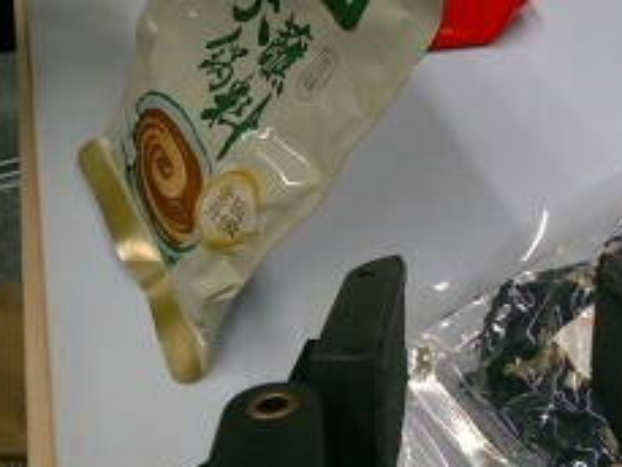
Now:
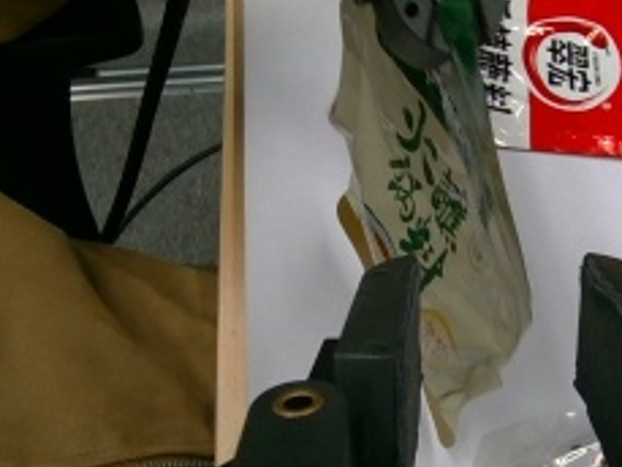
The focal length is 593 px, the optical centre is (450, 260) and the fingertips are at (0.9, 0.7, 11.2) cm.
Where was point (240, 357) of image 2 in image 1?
[48, 327]
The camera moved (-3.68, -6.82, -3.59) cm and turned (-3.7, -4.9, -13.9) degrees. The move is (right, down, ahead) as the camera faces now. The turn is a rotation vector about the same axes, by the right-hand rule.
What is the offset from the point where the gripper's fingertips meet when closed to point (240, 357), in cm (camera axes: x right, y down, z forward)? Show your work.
Match in image 1: (48, 327)
Lens distortion: small
With the camera's turn undone = (48, 327) rotated by (3.7, 4.9, 13.9) degrees = (118, 199)
Shift in y = 199 - 357 = -158 px
Pixels from centre = 199 - 260 = -61 px
Depth = (focal length · move down - pixels from centre · move ahead) / shift = (593 · (-6.82) - (-61) · (-3.59)) / (-158) = (-4044.26 - 218.99) / (-158) = -4263.25 / (-158) = 27.0 cm
Right of the camera = (x - centre x) · depth / focal length = (240 - 450) · 27.0 / 593 = -9.6 cm
Down from the camera = (y - centre y) · depth / focal length = (357 - 260) · 27.0 / 593 = 4.4 cm
From the fingertips = (right, down, depth) - fingertips = (-9.6, 4.4, 27.0) - (0.9, 0.7, 11.2) = (-10.5, 3.7, 15.8) cm
Between the fingers? no
